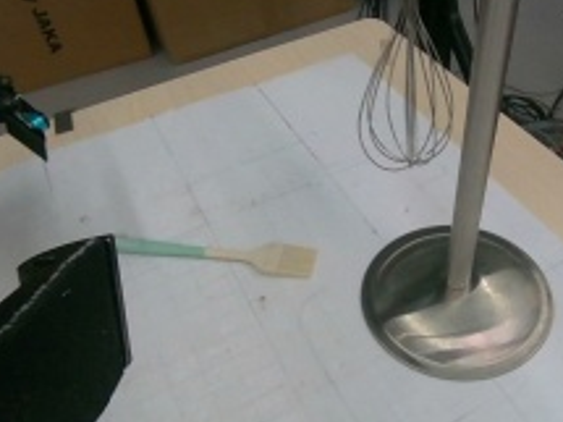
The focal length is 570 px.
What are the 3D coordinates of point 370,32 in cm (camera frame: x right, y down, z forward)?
(12.4, -24.4, 78.1)

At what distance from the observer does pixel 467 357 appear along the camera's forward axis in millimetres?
390

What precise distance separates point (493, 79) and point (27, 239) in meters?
0.442

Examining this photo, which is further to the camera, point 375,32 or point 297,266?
point 375,32

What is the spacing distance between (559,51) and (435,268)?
1702 millimetres

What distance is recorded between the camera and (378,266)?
1.526 feet

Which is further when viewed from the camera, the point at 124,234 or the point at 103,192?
the point at 103,192

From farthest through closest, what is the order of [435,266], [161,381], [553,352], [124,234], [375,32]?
[375,32]
[124,234]
[435,266]
[161,381]
[553,352]

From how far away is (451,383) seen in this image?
1.255 ft

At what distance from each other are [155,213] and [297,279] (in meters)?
0.163

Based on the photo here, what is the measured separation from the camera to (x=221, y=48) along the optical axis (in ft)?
6.755

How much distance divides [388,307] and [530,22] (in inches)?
74.93

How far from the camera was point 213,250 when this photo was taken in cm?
50.3

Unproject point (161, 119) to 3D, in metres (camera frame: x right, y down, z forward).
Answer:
(-0.134, -0.103, 0.664)

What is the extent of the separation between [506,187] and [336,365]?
0.798 ft

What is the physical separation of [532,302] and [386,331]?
0.114 m

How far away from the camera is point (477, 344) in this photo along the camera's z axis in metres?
0.394

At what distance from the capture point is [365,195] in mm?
532

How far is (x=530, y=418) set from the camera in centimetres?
35.6

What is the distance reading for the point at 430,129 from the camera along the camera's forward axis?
59.3 cm

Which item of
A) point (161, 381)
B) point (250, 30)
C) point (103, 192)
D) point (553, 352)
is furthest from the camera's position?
point (250, 30)

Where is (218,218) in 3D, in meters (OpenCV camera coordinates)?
(-0.056, 0.008, 0.535)
